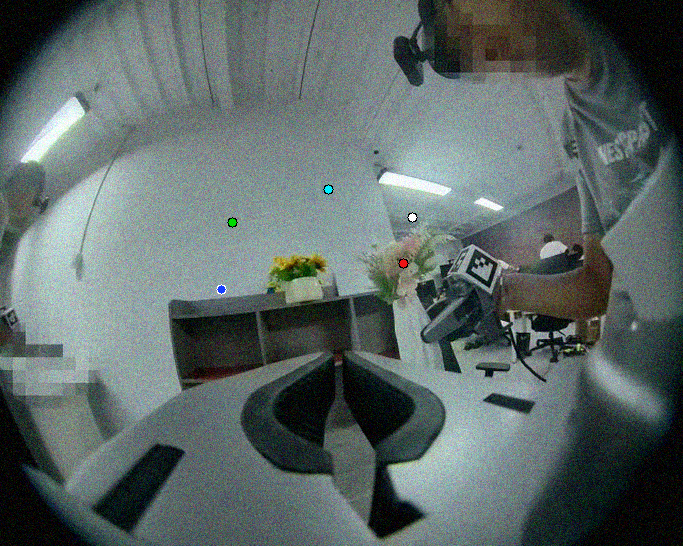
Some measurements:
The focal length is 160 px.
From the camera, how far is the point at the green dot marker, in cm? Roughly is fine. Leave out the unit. 57
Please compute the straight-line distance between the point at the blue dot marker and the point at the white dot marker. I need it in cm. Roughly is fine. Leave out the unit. 365
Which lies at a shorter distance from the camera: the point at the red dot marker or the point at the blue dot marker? point at the red dot marker
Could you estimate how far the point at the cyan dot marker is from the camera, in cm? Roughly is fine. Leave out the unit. 74
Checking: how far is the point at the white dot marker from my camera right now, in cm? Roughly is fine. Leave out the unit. 328
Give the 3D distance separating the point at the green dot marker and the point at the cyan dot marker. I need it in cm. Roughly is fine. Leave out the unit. 46
